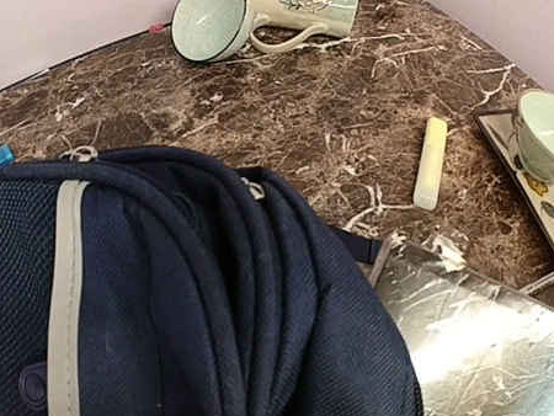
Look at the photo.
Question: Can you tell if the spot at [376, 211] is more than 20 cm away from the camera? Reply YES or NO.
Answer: YES

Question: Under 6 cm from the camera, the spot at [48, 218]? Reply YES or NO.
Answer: NO

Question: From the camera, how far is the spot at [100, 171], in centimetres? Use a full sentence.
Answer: The range from the camera to the spot at [100, 171] is 10.1 cm.

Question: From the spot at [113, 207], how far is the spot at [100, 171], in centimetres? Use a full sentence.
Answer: Taking depth into account, the spot at [113, 207] and the spot at [100, 171] are 1.0 cm apart.

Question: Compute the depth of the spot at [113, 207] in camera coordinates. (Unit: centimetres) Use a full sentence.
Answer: In this image, the depth of the spot at [113, 207] is roughly 10.2 cm.

